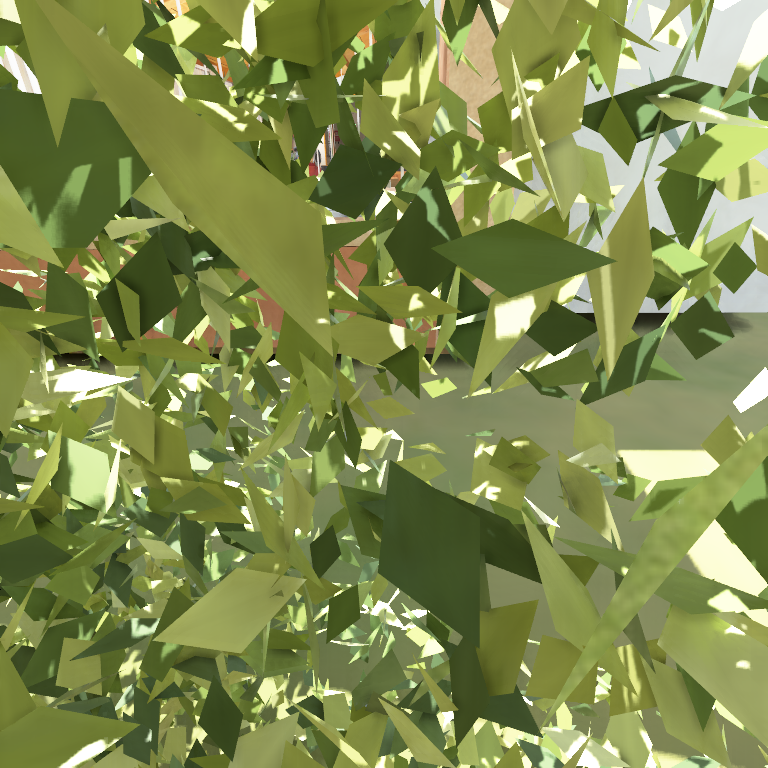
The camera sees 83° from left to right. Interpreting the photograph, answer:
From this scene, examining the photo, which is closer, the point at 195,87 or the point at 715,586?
the point at 715,586

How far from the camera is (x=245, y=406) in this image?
92.94 inches

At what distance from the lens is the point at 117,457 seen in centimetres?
36.3

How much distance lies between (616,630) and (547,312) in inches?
10.53

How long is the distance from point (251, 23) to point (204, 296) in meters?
0.196

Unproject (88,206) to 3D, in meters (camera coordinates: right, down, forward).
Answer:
(-0.093, -0.056, 0.136)

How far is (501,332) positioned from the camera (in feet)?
0.662

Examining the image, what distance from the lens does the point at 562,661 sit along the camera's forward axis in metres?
0.222

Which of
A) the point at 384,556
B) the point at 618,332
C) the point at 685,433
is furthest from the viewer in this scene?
the point at 685,433

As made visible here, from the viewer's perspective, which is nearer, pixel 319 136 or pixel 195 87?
pixel 195 87

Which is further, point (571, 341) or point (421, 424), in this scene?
point (421, 424)

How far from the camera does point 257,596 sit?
274mm

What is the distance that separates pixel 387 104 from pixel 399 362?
0.616ft

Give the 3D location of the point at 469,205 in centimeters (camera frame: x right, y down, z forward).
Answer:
(7.2, -15.0, 36.5)

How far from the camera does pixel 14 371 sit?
8.29 inches

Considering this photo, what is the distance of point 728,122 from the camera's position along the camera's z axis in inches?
9.05

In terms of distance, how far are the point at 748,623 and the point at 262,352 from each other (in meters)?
0.382

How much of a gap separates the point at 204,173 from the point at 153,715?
766mm

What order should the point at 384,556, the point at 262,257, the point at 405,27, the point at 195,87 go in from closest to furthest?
the point at 262,257 → the point at 384,556 → the point at 195,87 → the point at 405,27

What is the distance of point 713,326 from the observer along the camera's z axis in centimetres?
21.5

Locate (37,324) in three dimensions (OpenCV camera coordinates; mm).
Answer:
(-180, -31, 225)

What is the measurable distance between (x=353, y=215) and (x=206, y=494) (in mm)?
209

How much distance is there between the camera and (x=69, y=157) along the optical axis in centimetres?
12.7
